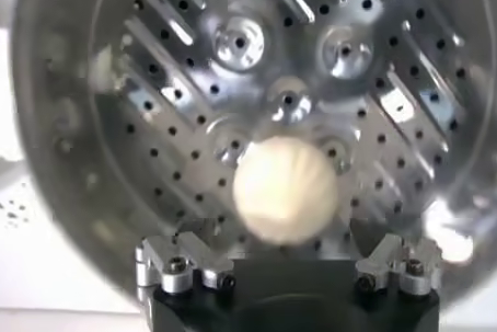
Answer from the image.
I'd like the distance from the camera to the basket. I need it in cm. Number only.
24.6
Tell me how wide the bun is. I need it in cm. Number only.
7.3
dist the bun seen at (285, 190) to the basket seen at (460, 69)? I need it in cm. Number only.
14.7
